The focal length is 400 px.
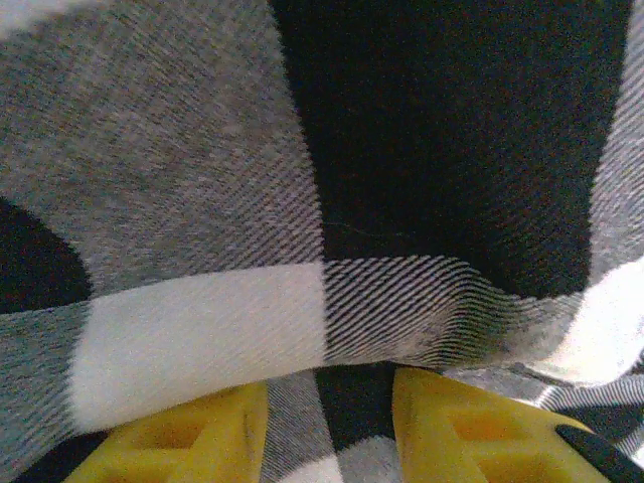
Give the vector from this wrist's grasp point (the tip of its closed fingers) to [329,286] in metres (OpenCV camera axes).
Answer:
(0.000, -0.027, -0.028)

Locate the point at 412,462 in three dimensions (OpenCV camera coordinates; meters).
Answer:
(0.018, 0.043, 0.077)

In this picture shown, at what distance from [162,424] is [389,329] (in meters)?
0.044

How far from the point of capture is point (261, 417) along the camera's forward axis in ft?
0.276

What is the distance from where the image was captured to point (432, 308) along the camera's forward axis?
2.64 inches

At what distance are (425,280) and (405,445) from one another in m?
0.040

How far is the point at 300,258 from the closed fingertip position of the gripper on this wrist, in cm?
4.4

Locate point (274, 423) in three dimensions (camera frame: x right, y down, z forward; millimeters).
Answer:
(-11, 42, 90)

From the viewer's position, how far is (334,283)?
0.065m

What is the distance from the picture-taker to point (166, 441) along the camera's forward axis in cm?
7.0

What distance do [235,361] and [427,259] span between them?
0.116ft

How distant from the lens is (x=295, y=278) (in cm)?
6.4

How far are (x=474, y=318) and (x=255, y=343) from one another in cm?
3.8

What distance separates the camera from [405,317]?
0.067 meters

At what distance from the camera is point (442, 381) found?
0.267 ft

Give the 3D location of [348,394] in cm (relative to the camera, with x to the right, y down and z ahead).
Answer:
(0.6, 3.5, 9.0)

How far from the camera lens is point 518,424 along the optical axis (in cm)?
6.6

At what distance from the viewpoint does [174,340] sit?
2.43 inches

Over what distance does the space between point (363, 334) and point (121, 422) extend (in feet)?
0.140

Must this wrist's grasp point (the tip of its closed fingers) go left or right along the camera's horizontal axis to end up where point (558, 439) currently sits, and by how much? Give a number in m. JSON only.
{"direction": "right", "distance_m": 0.035}
